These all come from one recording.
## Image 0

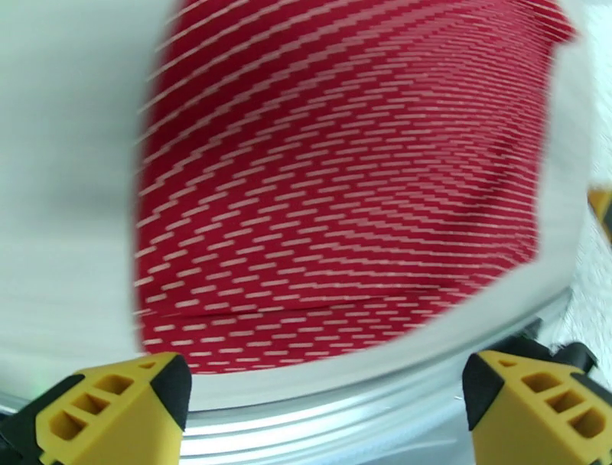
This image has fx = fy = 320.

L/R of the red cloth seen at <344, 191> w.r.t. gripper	right
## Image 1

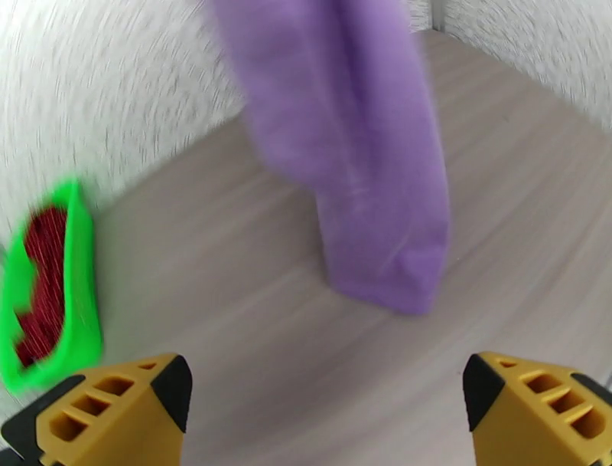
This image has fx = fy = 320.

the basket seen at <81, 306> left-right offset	left 31.4 centimetres
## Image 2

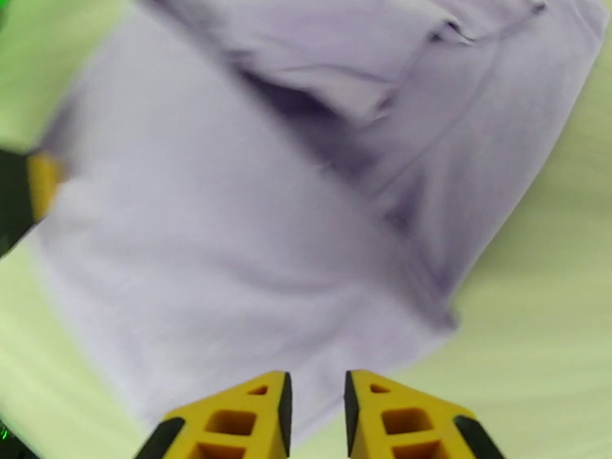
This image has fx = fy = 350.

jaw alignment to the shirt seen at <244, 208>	left 4.0 centimetres, up 1.3 centimetres
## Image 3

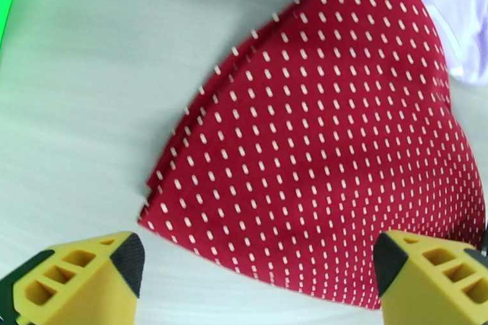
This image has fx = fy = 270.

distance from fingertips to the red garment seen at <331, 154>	13.0 centimetres
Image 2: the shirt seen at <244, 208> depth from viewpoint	16.2 centimetres
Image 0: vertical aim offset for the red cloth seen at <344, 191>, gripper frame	up 1.1 centimetres
